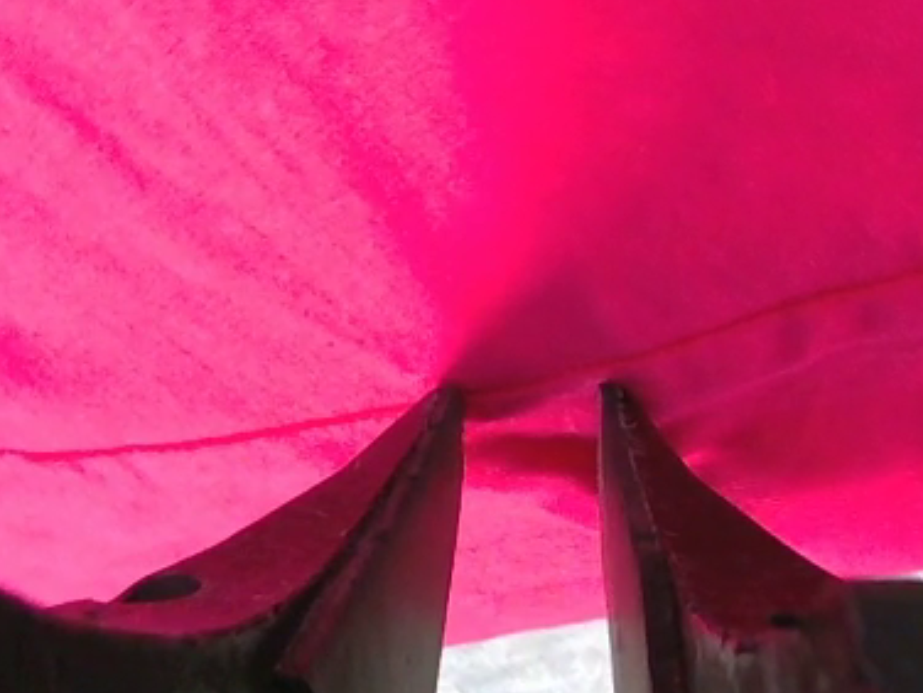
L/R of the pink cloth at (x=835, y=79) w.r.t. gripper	right
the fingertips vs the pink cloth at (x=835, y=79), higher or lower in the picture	lower
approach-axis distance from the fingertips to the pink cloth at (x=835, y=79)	0.7 cm
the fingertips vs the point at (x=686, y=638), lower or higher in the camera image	higher
